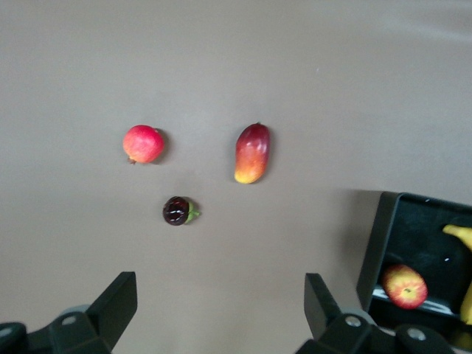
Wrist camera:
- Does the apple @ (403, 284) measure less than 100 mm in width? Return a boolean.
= True
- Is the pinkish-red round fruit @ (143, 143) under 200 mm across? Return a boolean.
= True
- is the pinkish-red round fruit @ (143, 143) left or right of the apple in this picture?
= left
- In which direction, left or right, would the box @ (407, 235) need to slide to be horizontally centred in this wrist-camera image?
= left
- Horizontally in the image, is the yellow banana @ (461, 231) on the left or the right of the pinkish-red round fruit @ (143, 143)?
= right
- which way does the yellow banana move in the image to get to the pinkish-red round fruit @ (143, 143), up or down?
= up
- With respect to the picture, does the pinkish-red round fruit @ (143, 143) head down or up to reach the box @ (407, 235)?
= down
